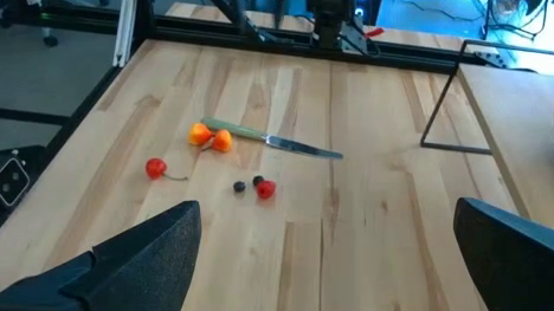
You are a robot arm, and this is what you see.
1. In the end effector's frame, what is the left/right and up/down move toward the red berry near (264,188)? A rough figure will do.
6 cm to the left; 15 cm down.
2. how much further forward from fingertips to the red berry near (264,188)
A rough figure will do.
Approx. 35 cm.
